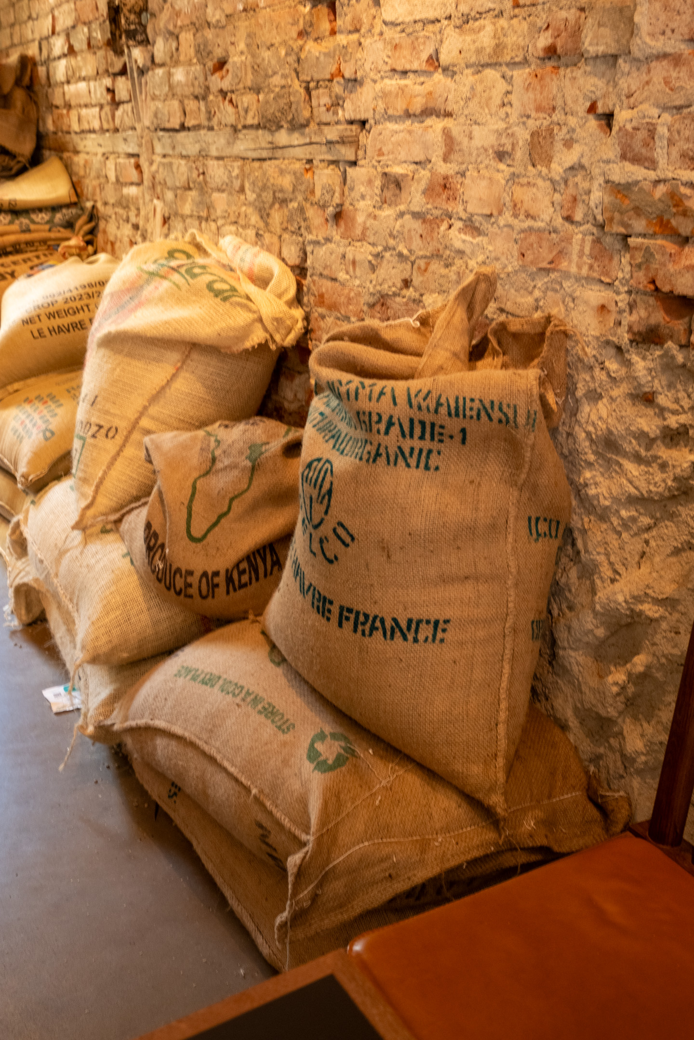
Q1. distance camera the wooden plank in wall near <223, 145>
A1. About 115.3 in

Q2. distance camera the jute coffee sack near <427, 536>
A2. About 70.0 in

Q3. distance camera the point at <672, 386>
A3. About 68.2 in

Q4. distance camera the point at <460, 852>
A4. About 70.1 in

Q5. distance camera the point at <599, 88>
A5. About 68.7 in

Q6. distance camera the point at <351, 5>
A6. About 89.0 in

